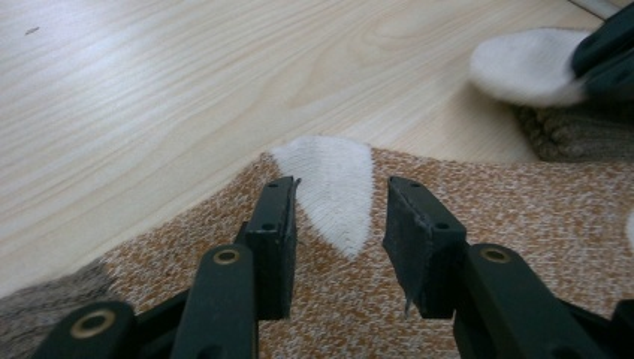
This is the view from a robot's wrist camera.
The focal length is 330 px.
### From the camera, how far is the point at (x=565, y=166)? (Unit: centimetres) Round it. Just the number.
17

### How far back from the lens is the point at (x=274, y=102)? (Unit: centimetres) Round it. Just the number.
19

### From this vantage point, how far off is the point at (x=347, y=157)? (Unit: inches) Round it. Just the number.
6

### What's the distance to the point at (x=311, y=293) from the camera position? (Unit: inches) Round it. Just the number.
5

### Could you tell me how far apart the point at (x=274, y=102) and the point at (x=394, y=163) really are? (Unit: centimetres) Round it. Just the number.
8

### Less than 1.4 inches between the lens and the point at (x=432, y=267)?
no

